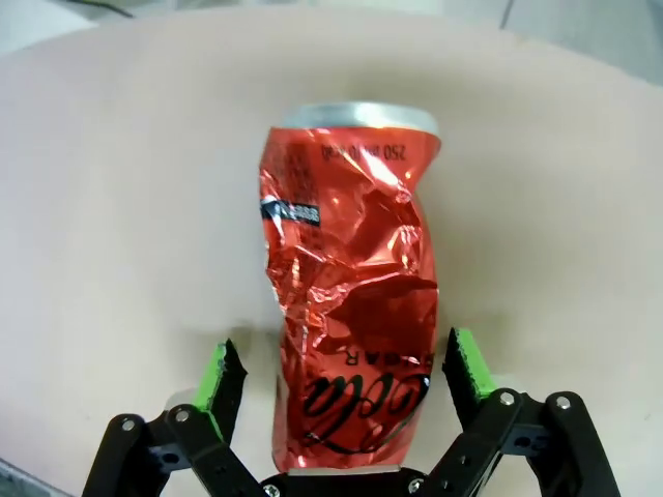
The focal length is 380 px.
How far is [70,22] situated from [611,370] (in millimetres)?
312

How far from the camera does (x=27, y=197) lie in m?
0.141

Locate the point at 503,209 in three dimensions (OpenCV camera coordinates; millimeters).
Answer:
(65, -17, 132)

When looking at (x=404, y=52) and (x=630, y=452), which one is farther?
(x=630, y=452)

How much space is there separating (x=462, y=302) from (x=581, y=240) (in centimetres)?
5.9

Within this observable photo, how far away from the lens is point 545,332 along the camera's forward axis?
143 mm

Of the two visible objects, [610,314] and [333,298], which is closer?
[333,298]

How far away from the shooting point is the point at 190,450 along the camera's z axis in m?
0.078

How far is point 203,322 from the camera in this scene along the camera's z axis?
0.492ft

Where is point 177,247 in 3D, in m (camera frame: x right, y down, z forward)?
(-0.062, -0.003, 0.143)

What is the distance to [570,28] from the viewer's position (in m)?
0.112

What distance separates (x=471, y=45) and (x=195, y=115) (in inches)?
4.23

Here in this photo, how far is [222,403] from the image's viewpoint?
0.109 meters

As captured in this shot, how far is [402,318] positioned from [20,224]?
0.187m

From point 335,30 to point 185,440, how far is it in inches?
5.48

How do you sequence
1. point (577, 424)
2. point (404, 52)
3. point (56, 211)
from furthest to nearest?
point (56, 211), point (404, 52), point (577, 424)

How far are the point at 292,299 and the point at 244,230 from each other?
47mm

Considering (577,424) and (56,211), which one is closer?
(577,424)

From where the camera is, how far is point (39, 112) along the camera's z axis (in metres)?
0.131

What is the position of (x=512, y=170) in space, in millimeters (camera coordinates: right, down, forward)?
(68, -32, 129)

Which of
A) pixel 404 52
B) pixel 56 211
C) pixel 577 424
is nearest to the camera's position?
pixel 577 424

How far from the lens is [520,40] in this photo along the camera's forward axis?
116mm

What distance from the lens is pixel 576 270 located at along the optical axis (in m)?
0.136
